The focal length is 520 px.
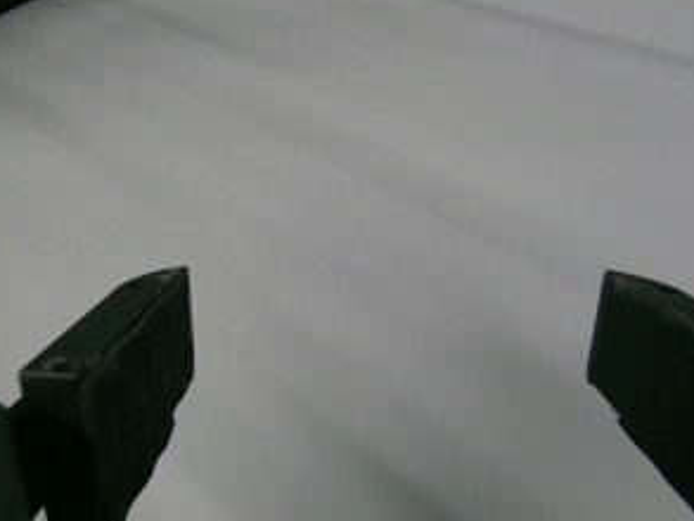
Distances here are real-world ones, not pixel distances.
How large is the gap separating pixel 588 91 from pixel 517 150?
0.058 metres

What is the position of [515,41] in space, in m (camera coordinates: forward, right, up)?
(0.285, 0.093, 0.122)

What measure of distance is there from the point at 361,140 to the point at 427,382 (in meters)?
0.124

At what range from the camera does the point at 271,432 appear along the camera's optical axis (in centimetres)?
16.3

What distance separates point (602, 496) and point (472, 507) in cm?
3.6

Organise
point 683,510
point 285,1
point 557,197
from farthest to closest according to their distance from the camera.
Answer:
point 285,1
point 557,197
point 683,510

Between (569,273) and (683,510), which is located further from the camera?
(569,273)

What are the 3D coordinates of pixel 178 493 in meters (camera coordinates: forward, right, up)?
(0.154, -0.051, -0.070)

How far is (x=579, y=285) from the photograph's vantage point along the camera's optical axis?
185 mm

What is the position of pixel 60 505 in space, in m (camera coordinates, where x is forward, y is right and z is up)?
(0.068, -0.038, -0.033)

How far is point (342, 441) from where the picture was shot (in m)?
0.159

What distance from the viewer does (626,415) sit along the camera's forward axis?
8.8 cm

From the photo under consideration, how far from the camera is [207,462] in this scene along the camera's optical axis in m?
0.159

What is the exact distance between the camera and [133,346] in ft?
0.243

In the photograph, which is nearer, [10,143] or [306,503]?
[306,503]

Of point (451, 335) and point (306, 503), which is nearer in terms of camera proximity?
point (306, 503)

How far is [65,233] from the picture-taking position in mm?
225

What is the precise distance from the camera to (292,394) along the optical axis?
0.557 feet

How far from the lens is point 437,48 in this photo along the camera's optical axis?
28.8 centimetres

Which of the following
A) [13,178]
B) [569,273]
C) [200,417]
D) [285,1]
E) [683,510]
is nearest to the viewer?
[683,510]

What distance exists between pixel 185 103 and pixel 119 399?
0.238 meters

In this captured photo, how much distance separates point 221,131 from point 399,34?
0.404 ft
